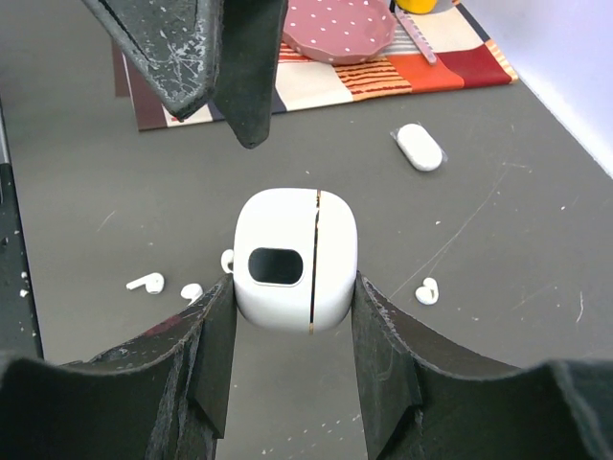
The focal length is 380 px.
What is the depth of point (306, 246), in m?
0.13
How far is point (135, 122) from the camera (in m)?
0.42
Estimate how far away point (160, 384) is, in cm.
6.1
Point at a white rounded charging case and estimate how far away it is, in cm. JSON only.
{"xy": [295, 256], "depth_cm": 13.0}
